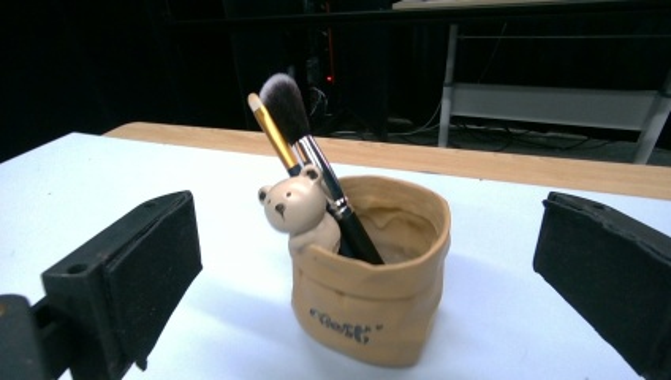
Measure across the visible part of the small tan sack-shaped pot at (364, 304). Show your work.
Actual span ≈ 9.3 cm
Opposite edges: (342, 352), (395, 181)
Span in the image = √((395 − 342)² + (352 − 181)²) = 179 px
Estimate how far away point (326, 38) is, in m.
1.857
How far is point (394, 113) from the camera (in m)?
1.821
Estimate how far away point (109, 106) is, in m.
1.265
